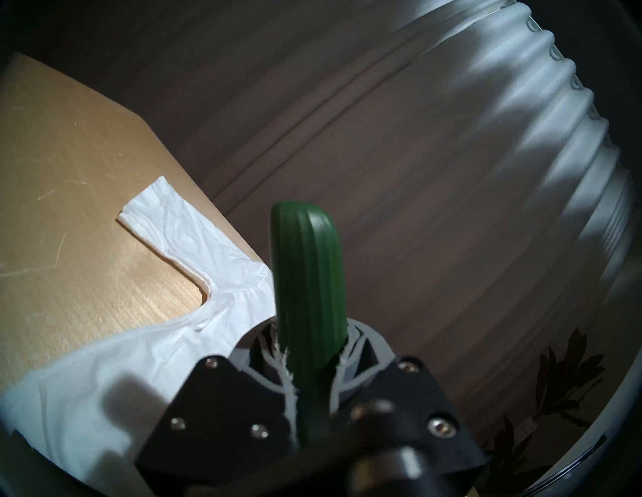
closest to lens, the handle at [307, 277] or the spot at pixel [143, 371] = The handle at [307, 277]
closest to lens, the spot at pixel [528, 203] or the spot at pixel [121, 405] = The spot at pixel [121, 405]
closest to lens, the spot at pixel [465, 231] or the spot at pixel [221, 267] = The spot at pixel [221, 267]
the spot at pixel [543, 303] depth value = 107.7 centimetres
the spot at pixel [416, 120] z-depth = 101.9 centimetres
